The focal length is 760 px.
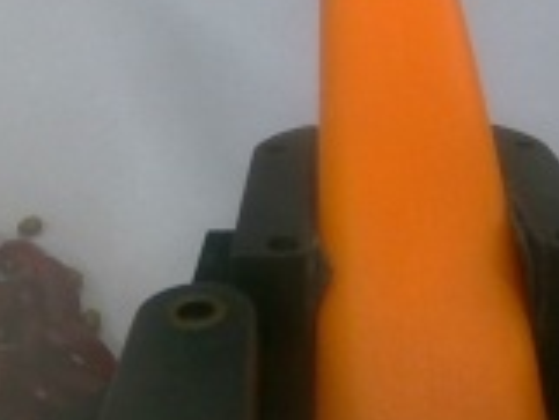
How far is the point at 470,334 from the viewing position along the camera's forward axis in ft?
0.242

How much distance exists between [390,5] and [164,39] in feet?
0.448

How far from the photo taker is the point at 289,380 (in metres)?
0.078

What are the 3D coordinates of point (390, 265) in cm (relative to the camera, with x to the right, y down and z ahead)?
(1.2, 0.6, 7.9)

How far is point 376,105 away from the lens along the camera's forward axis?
0.288 feet

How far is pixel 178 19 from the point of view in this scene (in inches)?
8.79

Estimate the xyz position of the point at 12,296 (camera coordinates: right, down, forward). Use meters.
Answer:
(-0.054, 0.017, 0.160)

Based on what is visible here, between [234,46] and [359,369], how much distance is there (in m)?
0.156

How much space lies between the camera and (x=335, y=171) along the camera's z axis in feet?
0.288

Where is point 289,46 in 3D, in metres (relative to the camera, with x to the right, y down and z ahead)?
(0.003, -0.047, 0.215)

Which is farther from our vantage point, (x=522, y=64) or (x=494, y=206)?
(x=522, y=64)

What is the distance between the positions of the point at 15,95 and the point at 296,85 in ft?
0.243

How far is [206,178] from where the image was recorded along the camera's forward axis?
0.598ft

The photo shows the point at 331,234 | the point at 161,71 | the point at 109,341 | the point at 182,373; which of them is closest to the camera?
the point at 182,373

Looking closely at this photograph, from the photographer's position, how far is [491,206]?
8.3 cm

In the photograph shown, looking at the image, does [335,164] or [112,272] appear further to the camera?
[112,272]

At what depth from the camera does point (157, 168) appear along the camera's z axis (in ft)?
0.605

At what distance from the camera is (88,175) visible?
182 mm

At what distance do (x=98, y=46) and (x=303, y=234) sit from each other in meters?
0.152

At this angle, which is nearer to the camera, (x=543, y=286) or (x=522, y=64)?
(x=543, y=286)

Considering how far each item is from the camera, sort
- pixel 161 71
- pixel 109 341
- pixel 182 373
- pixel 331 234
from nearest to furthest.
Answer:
pixel 182 373
pixel 331 234
pixel 109 341
pixel 161 71

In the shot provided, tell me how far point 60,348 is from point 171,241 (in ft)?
0.108
